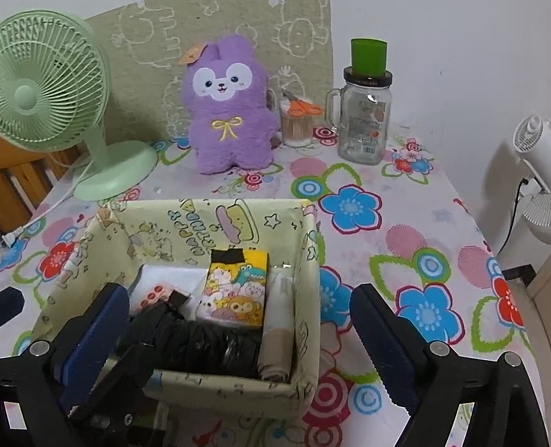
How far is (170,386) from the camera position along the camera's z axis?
0.134 metres

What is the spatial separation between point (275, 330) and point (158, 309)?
84mm

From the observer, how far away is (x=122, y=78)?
448 millimetres

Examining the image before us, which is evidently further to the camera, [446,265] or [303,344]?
[446,265]

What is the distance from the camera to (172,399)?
15.8 centimetres

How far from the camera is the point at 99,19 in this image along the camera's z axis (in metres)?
0.358

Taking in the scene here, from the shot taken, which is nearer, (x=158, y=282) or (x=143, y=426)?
(x=143, y=426)

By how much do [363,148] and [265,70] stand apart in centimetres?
21.9

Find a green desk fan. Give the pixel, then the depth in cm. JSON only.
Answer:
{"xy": [46, 99], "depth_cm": 25.3}

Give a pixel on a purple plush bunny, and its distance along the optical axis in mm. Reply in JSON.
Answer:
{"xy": [229, 108], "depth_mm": 393}

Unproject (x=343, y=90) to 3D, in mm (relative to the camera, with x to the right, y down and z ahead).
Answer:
(104, -190, 388)

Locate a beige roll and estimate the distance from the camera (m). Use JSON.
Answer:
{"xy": [275, 351], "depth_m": 0.178}

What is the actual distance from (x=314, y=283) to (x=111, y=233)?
19.3cm

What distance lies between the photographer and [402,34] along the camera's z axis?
1.346ft

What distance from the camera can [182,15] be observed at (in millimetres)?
381

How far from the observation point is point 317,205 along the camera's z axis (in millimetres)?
377

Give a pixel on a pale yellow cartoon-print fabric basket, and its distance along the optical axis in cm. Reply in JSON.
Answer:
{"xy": [308, 261], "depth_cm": 19.4}

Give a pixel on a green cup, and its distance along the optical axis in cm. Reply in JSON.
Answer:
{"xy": [369, 58], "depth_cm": 33.3}

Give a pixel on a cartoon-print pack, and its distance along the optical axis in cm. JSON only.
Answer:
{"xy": [236, 289], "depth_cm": 22.6}

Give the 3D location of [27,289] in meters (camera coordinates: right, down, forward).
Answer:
(-0.327, 0.097, 0.282)

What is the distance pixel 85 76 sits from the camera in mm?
267

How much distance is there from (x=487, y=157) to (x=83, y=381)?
814mm

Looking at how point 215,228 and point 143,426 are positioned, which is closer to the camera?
point 143,426
